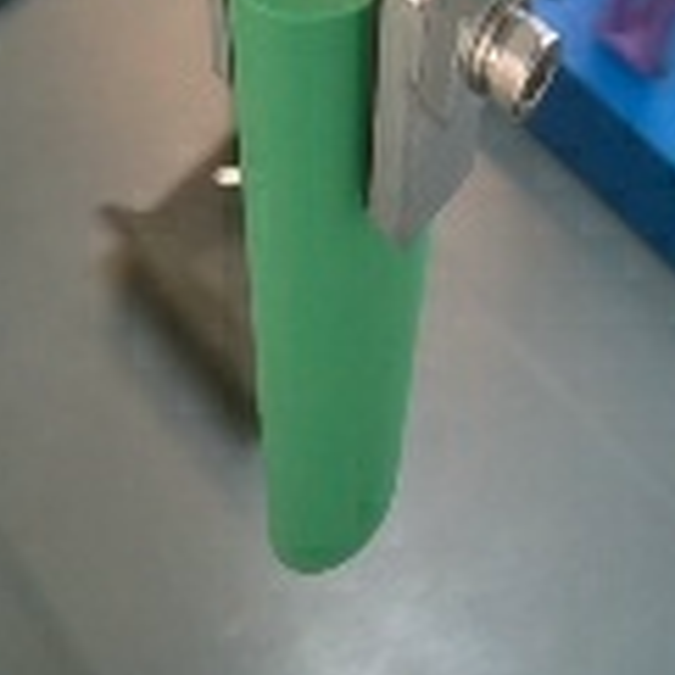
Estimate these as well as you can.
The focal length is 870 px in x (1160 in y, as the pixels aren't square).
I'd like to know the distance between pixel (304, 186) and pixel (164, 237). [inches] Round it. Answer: 14 inches
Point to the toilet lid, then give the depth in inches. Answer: no toilet lid in view
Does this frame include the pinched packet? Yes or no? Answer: no
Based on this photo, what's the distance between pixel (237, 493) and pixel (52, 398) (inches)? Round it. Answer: 4 inches
